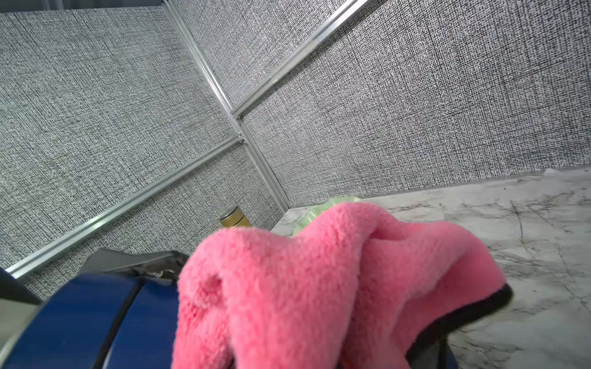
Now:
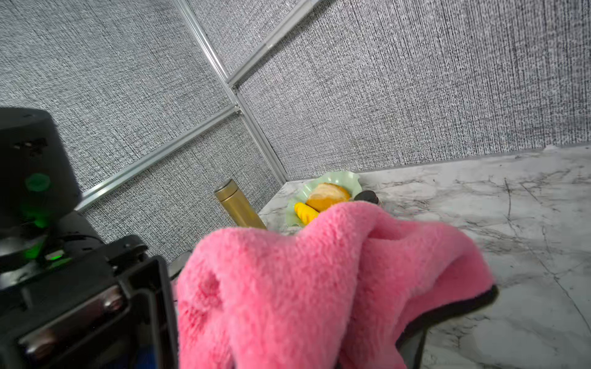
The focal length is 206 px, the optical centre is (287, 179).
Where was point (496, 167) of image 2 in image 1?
[500, 190]
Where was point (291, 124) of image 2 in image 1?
[294, 152]
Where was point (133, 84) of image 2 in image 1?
[142, 115]
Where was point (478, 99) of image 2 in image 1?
[475, 126]
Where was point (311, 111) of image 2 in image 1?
[313, 139]
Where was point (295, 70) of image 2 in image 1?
[297, 102]
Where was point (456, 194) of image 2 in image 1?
[465, 218]
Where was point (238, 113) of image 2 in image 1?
[242, 141]
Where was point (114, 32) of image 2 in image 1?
[127, 69]
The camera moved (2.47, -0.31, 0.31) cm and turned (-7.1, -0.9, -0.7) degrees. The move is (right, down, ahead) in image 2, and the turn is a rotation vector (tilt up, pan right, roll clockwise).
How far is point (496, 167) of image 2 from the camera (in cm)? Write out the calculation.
In image 1: (500, 190)
Lens distortion: small
Without the rotation = (500, 190) rotated by (7.1, 0.9, 0.7) degrees = (507, 167)
Disparity in x = 507 − 496 = 11 px
Pixels from centre = 507 − 287 = 220 px
Depth = (focal length × move right − pixels from centre × move ahead) ÷ disparity = (206 × 2.47 − 220 × 0.31) ÷ 11 = (508.82 − 68.2) ÷ 11 = 440.62 ÷ 11 = 40.1 cm
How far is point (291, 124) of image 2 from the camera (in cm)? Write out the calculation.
In image 1: (294, 152)
Lens distortion: small
Without the rotation = (294, 152) rotated by (7.1, 0.9, 0.7) degrees = (298, 126)
Disparity in x = 298 − 291 = 7 px, too small to triangulate
Depth ≈ 82.0 cm
